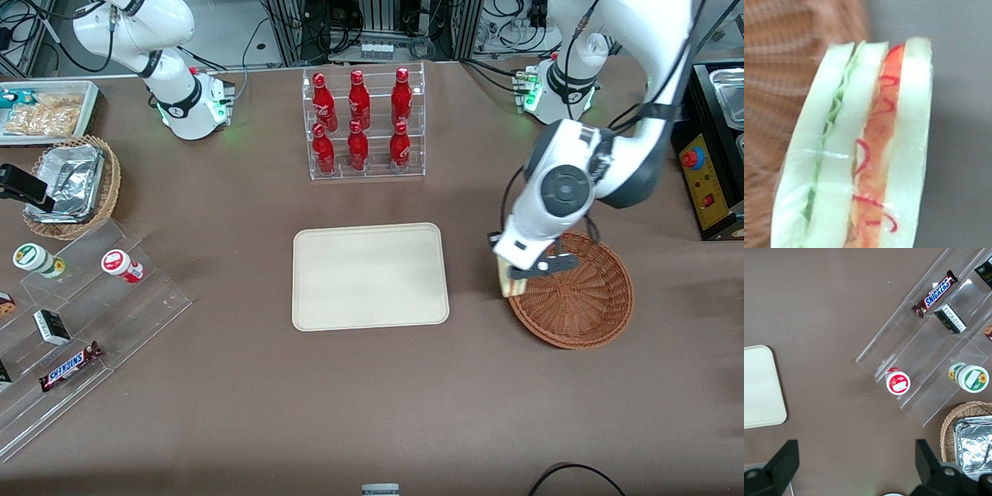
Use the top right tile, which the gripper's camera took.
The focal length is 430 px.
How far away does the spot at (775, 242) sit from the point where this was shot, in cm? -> 13.2 centimetres
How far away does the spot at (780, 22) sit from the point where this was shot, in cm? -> 28.7 centimetres
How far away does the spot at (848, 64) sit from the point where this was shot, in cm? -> 17.3 centimetres
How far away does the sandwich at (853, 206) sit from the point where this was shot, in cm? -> 13.2 centimetres
